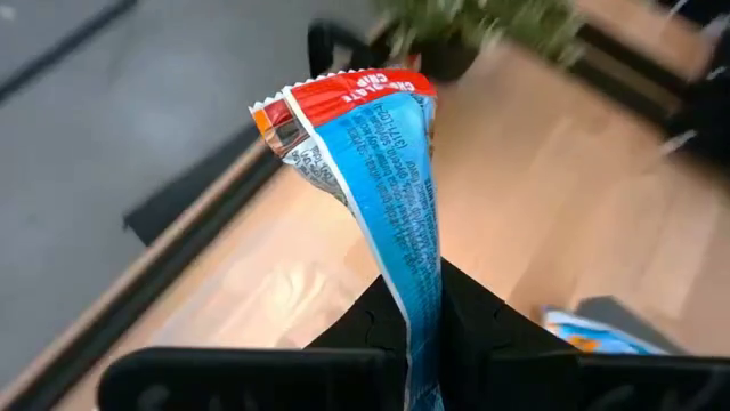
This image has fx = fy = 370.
**Question:** Is it pixel 142,127 or pixel 542,186 that's closer to the camera?
**Answer:** pixel 542,186

**Question:** I'm trying to figure out if pixel 41,273 or pixel 283,73 is closer to the camera. Which?
**Answer:** pixel 41,273

**Question:** Compare the depth of pixel 648,315 and pixel 7,254. Which is farther?
**Answer:** pixel 7,254

